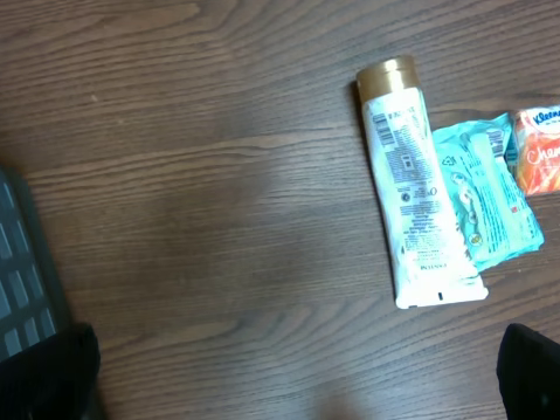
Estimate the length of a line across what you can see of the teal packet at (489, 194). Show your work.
Actual size ≈ 12.3 cm
Opposite edges: (469, 121), (508, 259)
Apparent size = sqrt((508 - 469)^2 + (259 - 121)^2) = 143 px
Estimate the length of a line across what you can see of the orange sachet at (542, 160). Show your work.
Actual size ≈ 7.1 cm
Opposite edges: (542, 108), (542, 193)
Apparent size = 193 - 108 = 85 px
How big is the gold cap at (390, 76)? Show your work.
Actual size ≈ 4.6 cm
Opposite edges: (358, 86), (415, 69)
Apparent size = sqrt((415 - 358)^2 + (86 - 69)^2) = 59 px
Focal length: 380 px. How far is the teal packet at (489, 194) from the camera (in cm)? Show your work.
Distance from the camera = focal length * actual size / apparent size = 380 * 12.3 / 143 = 32.7 cm
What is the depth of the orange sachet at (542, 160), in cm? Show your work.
Distance from the camera = focal length * actual size / apparent size = 380 * 7.1 / 85 = 31.7 cm
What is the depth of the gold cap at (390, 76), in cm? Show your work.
Distance from the camera = focal length * actual size / apparent size = 380 * 4.6 / 59 = 29.6 cm
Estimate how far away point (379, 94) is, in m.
0.30
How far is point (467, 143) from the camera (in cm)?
32.3
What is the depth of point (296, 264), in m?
0.35
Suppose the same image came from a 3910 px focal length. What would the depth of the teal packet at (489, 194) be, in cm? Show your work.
Distance from the camera = focal length * actual size / apparent size = 3910 * 12.3 / 143 = 336.3 cm
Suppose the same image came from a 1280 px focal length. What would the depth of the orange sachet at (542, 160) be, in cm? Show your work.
Distance from the camera = focal length * actual size / apparent size = 1280 * 7.1 / 85 = 106.9 cm
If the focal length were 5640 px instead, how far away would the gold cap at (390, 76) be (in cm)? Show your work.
Distance from the camera = focal length * actual size / apparent size = 5640 * 4.6 / 59 = 439.7 cm
